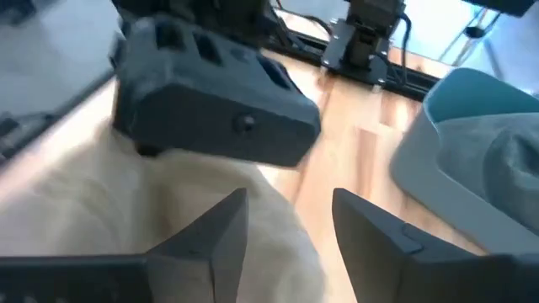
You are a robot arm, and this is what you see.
The distance from the fingertips to the teal bin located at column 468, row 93 is 408 mm.
